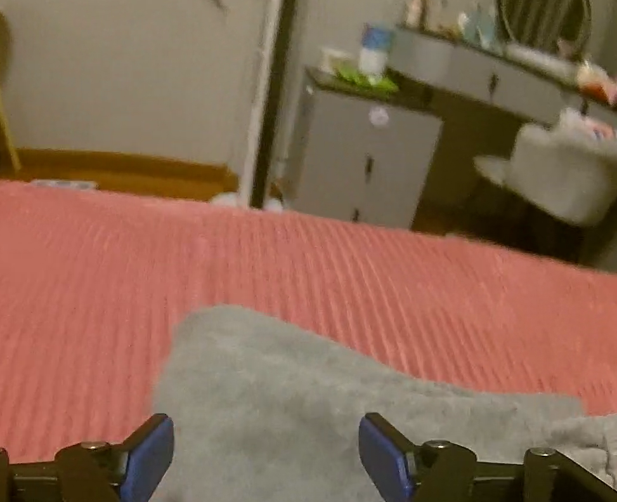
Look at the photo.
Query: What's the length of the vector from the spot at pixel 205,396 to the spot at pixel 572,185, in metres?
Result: 1.330
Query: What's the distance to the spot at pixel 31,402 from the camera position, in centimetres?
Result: 25.0
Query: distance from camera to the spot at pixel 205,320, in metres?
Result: 0.286
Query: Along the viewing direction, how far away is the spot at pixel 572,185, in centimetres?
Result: 123.4
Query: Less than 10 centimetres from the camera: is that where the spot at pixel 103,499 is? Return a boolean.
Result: True
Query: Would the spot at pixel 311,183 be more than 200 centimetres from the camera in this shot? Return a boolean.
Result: False
